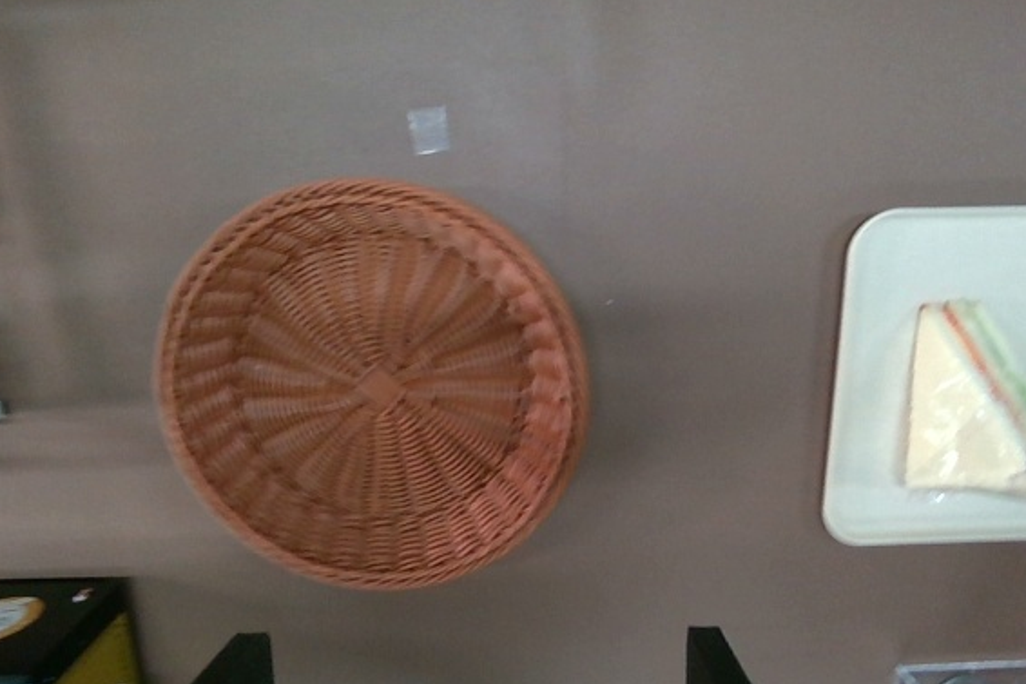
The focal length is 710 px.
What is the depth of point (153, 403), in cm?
54.2
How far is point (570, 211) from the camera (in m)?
0.506
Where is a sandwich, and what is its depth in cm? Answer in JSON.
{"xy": [983, 407], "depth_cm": 54.5}
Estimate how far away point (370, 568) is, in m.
0.526
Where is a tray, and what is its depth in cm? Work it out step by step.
Location: (876, 372)
Opposite edges: (961, 207), (961, 541)
Apparent size = 541 - 207 = 334 px
Real size ≈ 26.9 cm
Distance from the camera = focal length × real size / apparent size = 710 × 26.9 / 334 = 57.2 cm
